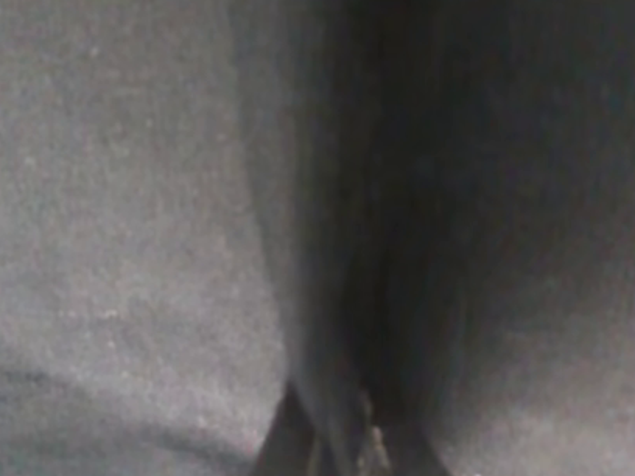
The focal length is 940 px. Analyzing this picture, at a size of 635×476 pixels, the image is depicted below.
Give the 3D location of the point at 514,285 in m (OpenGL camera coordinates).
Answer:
(0.021, -0.005, -0.103)

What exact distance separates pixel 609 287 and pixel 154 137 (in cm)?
5.1

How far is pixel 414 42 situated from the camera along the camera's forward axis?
9.0 cm

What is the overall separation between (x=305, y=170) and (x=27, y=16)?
0.03 m

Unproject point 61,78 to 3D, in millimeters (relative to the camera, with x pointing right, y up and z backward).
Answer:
(-27, 17, -98)

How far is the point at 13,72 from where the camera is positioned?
9.8 centimetres

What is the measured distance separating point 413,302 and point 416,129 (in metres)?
0.02

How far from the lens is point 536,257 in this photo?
10.1cm

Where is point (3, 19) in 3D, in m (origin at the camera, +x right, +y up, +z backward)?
(-0.032, 0.022, -0.095)

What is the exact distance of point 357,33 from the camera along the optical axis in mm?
91

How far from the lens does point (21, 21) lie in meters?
0.10

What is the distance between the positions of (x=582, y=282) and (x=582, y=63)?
0.084 ft

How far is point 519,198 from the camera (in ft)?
0.32

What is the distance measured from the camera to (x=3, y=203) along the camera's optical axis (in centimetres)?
10.6

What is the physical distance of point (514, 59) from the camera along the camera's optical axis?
3.49 inches

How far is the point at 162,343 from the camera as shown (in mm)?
118

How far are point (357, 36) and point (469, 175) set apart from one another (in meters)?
0.02

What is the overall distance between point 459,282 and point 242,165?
27 mm
